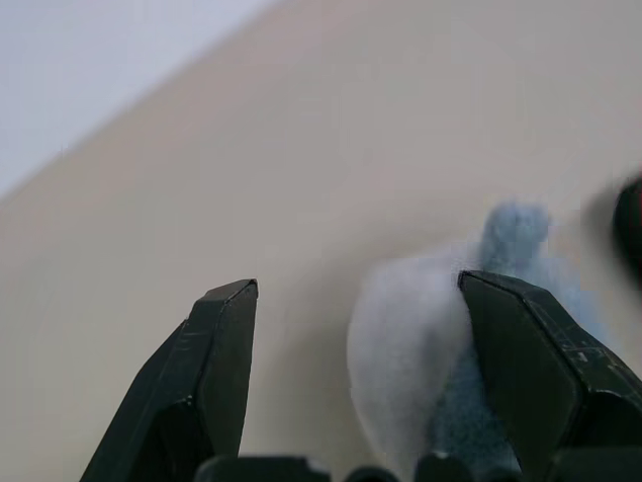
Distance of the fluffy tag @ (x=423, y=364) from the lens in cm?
9.7 centimetres

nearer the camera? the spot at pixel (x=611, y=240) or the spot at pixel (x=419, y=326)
The spot at pixel (x=419, y=326)

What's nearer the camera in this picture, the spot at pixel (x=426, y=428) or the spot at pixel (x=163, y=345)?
The spot at pixel (x=163, y=345)

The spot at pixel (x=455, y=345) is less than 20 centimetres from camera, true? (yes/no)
Yes

